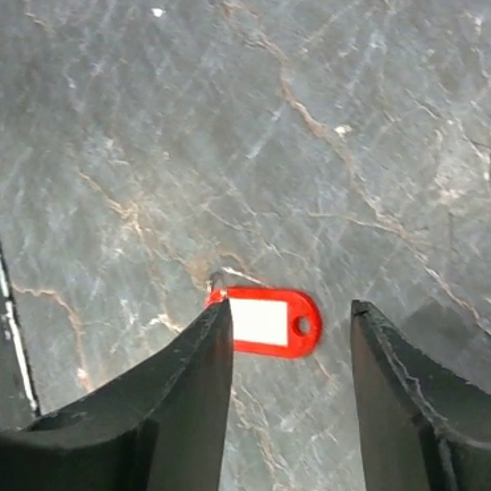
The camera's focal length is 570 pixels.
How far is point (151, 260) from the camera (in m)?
0.230
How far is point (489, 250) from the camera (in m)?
0.147
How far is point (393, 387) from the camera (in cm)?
8.9
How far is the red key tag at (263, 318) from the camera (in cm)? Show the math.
Actual size ≈ 2.2 cm
Edge pixels: (261, 354), (265, 288)
Size in pixels = √((265 − 261)² + (354 − 288)²) = 66 px
Depth = focal length × actual size ÷ size in pixels = 570 × 2.2 ÷ 66 = 19.0 cm
